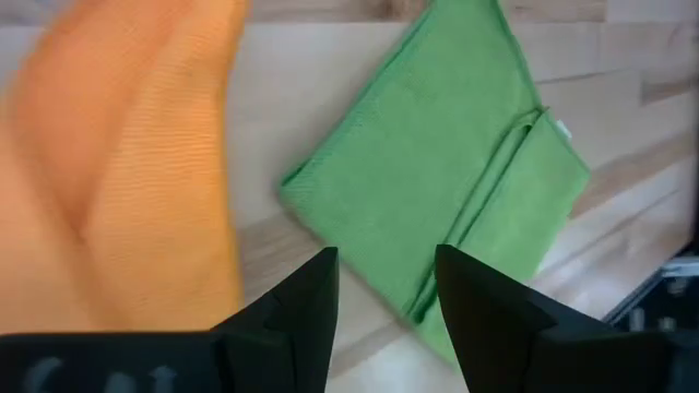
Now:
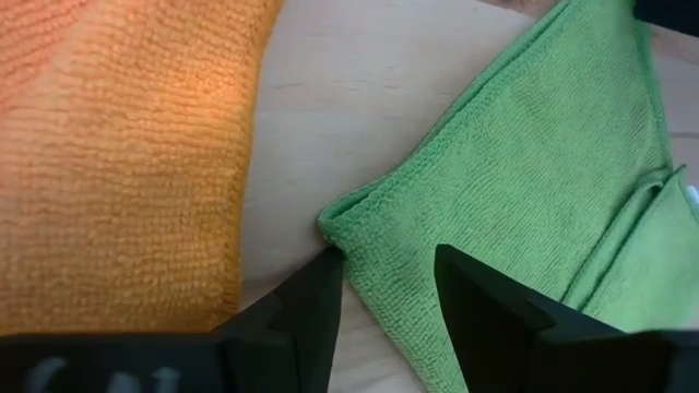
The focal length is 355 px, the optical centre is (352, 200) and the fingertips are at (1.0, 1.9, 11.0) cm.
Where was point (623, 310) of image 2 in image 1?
[510, 218]
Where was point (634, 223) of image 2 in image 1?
[511, 156]
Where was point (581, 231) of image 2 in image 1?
[468, 168]
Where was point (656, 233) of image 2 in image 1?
[531, 159]
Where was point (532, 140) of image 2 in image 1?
[417, 111]
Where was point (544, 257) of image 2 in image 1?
[439, 189]
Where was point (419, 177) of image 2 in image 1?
[336, 150]
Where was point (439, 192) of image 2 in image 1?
[352, 157]
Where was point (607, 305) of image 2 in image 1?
[495, 214]
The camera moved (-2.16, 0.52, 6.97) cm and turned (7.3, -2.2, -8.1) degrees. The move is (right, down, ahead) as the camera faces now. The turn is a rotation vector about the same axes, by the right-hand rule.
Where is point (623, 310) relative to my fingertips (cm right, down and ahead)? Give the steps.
Same point in image 1: (510, 218)
Lens distortion: small
With the camera's turn undone = (510, 218) rotated by (-7.3, 2.2, 8.1) degrees = (522, 289)
Disparity in x = 522 - 623 = -101 px
Pixels from centre = 522 - 352 = 170 px
Depth = (focal length * move right - pixels from centre * move ahead) / disparity = (355 * (-2.16) - 170 * 6.97) / (-101) = (-766.8 - 1184.9) / (-101) = -1951.7 / (-101) = 19.3 cm
Right of the camera ~ 14.9 cm
Down from the camera ~ 6.1 cm
Offset = (right, down, depth) - fingertips = (14.9, 6.1, 19.3) - (1.0, 1.9, 11.0) = (13.9, 4.2, 8.3) cm
Between the fingers? no
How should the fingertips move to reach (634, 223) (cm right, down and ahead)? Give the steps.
Same point in image 1: (511, 156)
Lens distortion: small
With the camera's turn undone = (511, 156) rotated by (-7.3, 2.2, 8.1) degrees = (529, 225)
Disparity in x = 529 - 634 = -105 px
Pixels from centre = 529 - 352 = 177 px
Depth = (focal length * move right - pixels from centre * move ahead) / disparity = (355 * (-2.16) - 177 * 6.97) / (-105) = (-766.8 - 1233.69) / (-105) = -2000.49 / (-105) = 19.1 cm
Right of the camera ~ 15.4 cm
Down from the camera ~ 1.3 cm
Offset = (right, down, depth) - fingertips = (15.4, 1.3, 19.1) - (1.0, 1.9, 11.0) = (14.4, -0.6, 8.1) cm
Between the fingers? no
